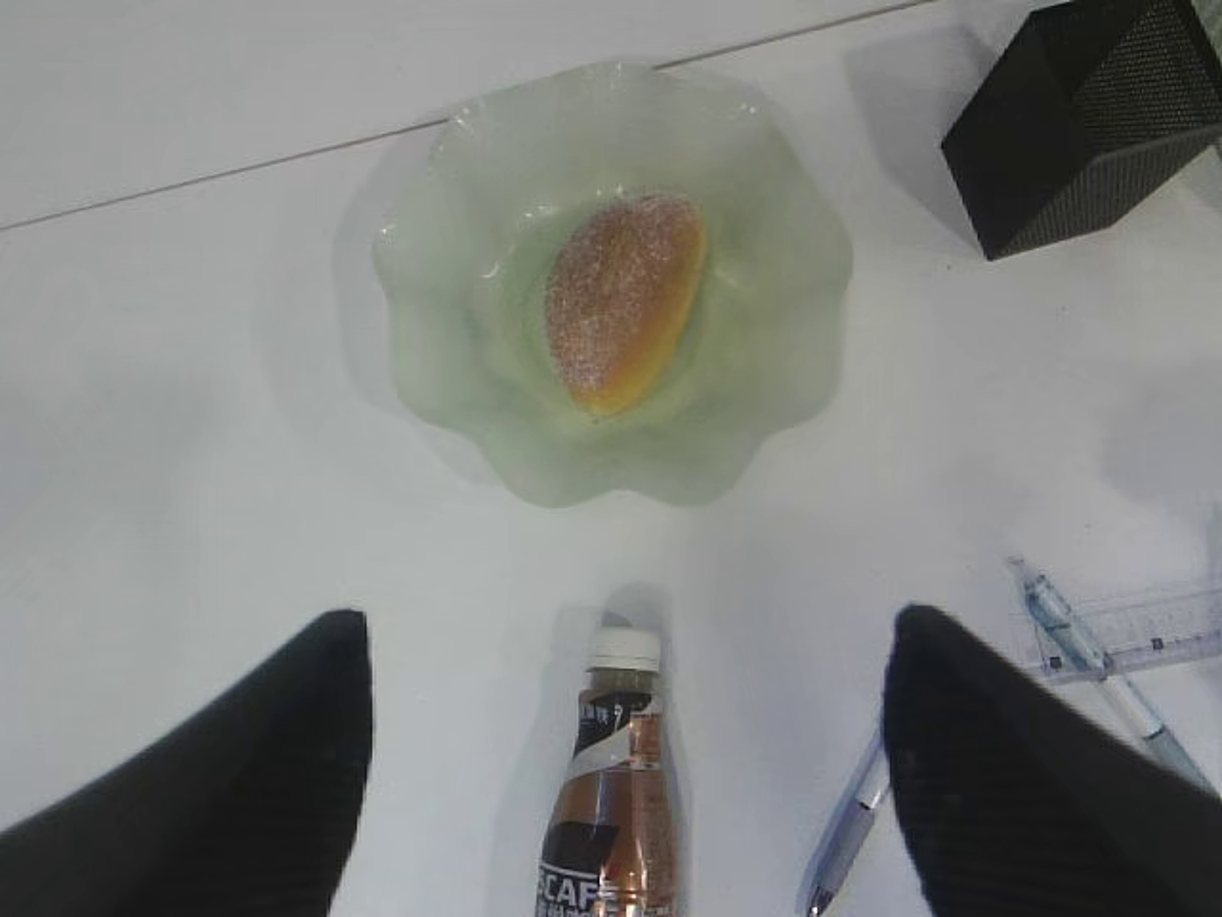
Input: Does the left half of the photo contain less or more of the black pen holder at <1100, 100> than the right half?
Output: less
Input: Counting pixel columns from the left edge, does the black pen holder at <1100, 100> come after the middle column?
Output: yes
